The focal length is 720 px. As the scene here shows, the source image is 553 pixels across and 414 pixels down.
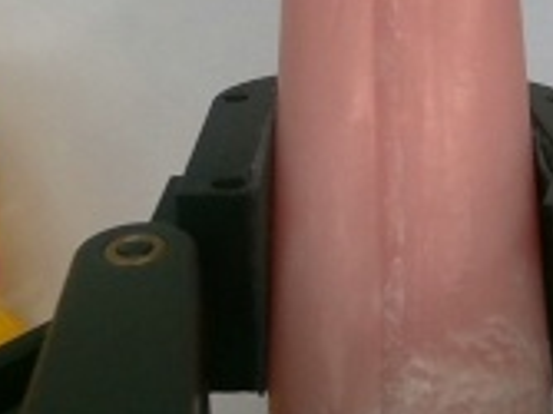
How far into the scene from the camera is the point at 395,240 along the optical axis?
3.20 inches

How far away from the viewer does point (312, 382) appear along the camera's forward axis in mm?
82

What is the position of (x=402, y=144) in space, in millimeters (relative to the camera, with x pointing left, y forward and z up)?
(-15, 83, 7)

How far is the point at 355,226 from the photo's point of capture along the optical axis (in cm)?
8.3

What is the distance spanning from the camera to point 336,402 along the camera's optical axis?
80mm

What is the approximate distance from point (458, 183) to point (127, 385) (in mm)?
43

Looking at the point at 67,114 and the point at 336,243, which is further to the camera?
the point at 67,114

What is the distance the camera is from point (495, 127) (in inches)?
3.34

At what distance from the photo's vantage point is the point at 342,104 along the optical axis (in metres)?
0.09

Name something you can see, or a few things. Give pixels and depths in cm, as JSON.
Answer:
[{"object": "pink oblong bar", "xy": [395, 57], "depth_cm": 8.5}]

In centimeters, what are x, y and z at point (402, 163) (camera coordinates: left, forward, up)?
(-1.5, 8.3, 0.5)

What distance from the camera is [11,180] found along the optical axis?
21.3cm

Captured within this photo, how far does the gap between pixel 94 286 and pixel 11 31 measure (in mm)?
175

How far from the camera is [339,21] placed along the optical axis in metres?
0.09

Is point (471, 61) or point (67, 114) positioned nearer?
point (471, 61)

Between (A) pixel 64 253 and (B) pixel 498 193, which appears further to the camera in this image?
(A) pixel 64 253

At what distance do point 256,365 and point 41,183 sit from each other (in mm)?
144
